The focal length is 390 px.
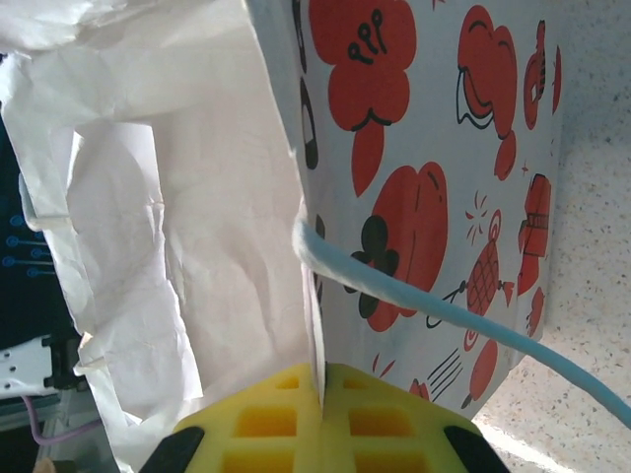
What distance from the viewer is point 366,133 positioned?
0.114 m

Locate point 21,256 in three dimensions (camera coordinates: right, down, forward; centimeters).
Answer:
(-53.2, 2.9, 68.6)

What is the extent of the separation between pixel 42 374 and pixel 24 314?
35.4 centimetres

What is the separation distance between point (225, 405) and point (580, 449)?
0.313m

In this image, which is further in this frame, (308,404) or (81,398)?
(81,398)

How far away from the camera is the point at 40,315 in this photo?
0.732 meters

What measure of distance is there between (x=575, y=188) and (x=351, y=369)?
11.36 inches

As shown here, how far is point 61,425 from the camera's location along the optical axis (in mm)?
733

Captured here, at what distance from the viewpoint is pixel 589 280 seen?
11.04 inches

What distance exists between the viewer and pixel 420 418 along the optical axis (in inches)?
2.56

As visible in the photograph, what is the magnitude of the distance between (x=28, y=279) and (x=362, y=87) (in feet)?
2.665

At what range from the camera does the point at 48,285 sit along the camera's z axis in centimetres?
73.0

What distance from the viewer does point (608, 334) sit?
0.887ft

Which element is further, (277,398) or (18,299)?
(18,299)

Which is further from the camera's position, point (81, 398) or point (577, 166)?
point (81, 398)

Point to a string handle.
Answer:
(445, 314)

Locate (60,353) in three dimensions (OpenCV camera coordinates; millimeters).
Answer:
(-304, 134, 453)

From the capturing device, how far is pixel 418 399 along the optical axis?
71 millimetres
